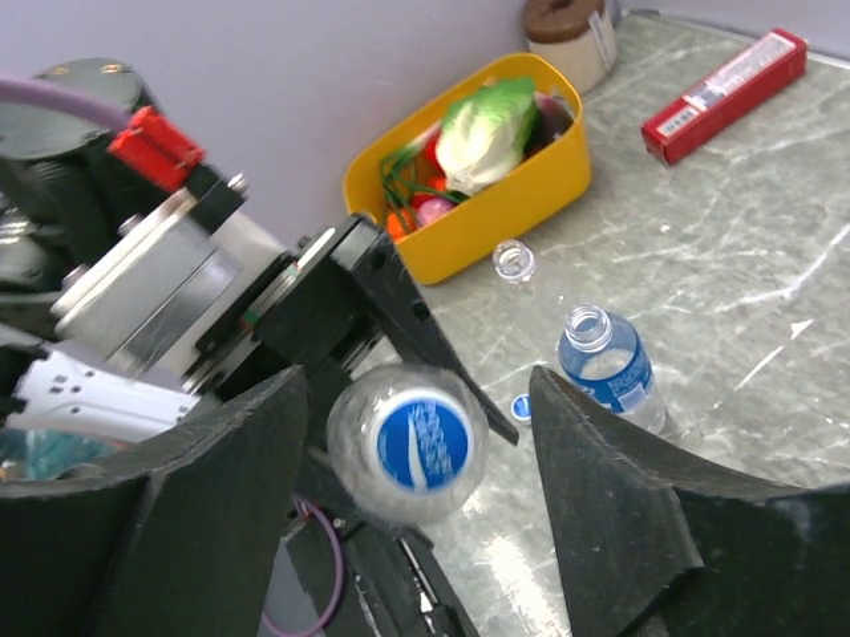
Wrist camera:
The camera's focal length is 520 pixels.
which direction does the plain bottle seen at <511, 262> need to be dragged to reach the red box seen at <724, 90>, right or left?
Right

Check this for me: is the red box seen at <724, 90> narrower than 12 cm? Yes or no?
Yes

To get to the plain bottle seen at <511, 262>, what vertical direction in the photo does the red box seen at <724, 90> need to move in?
Down

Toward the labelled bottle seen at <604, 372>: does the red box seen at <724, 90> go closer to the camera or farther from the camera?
Closer

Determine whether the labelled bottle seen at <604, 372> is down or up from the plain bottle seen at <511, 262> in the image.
Down

